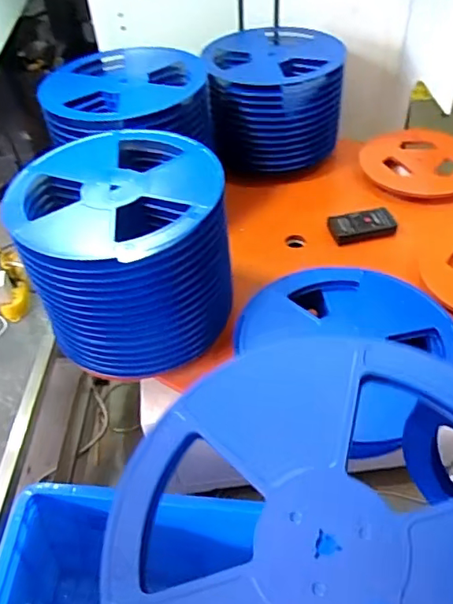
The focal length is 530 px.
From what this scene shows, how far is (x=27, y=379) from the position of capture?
1.000 metres

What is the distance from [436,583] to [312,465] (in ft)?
0.350

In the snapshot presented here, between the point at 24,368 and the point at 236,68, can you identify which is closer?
the point at 24,368

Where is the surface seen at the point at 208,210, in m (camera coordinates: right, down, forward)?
(-0.025, -0.126, 0.750)

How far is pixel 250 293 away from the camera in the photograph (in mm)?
1124

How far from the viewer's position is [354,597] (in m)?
0.332

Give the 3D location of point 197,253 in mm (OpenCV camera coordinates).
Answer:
(-42, -68, 771)

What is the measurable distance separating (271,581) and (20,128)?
2017mm

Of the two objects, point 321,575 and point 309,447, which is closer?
point 321,575

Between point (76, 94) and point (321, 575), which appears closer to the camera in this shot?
point (321, 575)

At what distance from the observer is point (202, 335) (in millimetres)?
877

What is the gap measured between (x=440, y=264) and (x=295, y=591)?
81.7cm

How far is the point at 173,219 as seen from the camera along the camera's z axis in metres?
0.793

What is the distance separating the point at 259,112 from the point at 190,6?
0.438 metres

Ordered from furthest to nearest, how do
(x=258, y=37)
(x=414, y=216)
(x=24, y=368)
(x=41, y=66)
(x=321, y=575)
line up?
(x=41, y=66)
(x=258, y=37)
(x=414, y=216)
(x=24, y=368)
(x=321, y=575)

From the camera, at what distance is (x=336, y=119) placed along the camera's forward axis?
1.247 metres

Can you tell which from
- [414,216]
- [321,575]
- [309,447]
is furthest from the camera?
[414,216]

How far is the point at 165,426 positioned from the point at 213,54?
108.6 centimetres

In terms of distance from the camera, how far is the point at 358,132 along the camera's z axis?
1738 millimetres

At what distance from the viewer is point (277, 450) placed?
398mm

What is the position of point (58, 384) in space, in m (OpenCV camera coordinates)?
(-0.485, 0.240, 1.526)

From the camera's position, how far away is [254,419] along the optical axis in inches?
16.48

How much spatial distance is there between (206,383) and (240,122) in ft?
2.971
